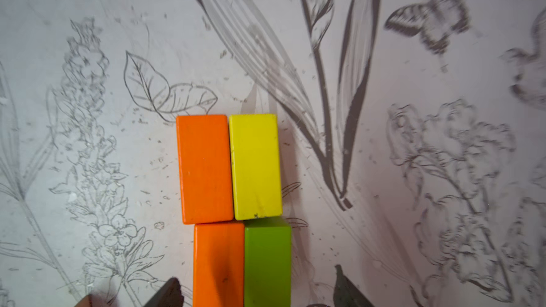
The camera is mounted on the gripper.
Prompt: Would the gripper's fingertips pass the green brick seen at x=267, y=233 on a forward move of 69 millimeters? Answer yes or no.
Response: Yes

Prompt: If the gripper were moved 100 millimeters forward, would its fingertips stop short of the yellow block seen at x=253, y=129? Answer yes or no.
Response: No

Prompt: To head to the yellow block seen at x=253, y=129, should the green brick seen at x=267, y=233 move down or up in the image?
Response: Up

